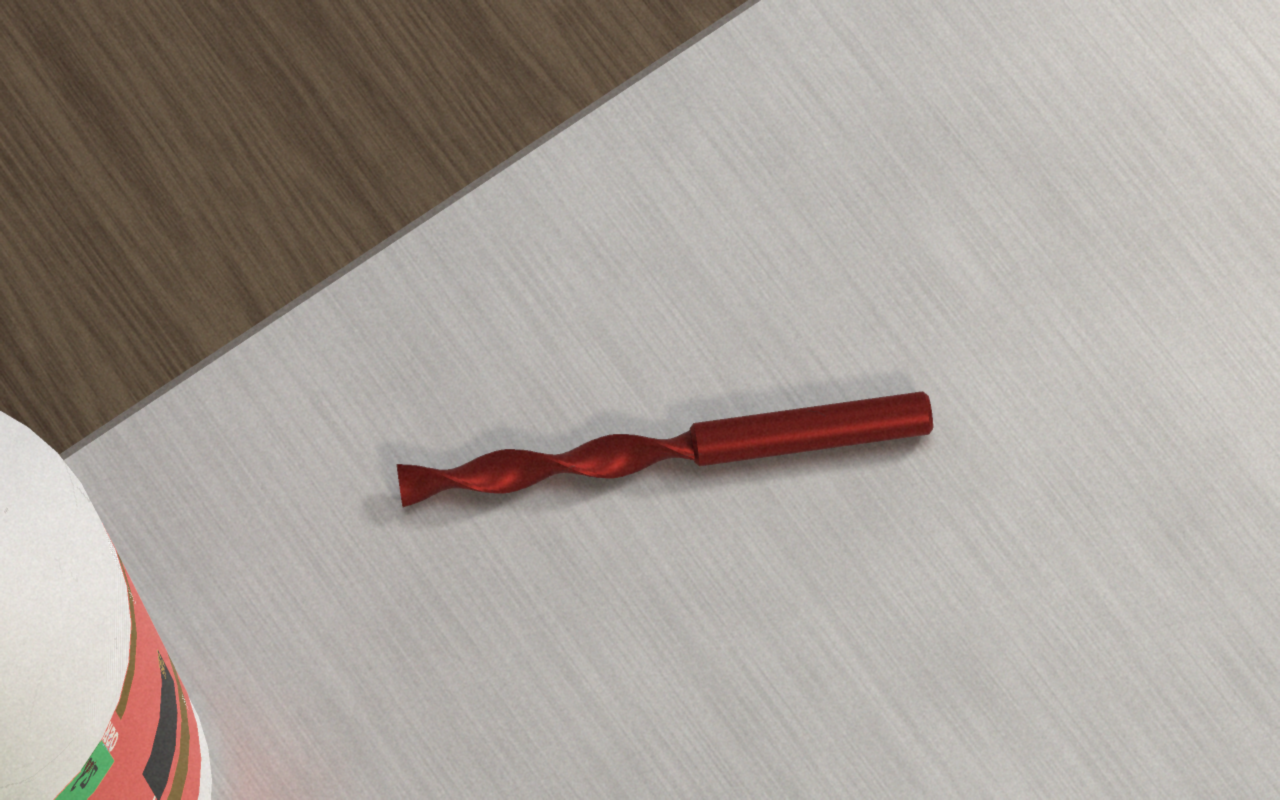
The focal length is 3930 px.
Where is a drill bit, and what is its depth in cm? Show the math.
Location: (686, 445)
Endpoints: (399, 485), (931, 412)
Size in pixels = sqrt((931 - 399)^2 + (485 - 412)^2) = 537 px
Actual size ≈ 8.7 cm
Depth = focal length * actual size / size in pixels = 3930 * 8.7 / 537 = 63.7 cm
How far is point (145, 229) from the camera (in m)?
1.395
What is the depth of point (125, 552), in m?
0.636
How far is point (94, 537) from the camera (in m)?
0.519
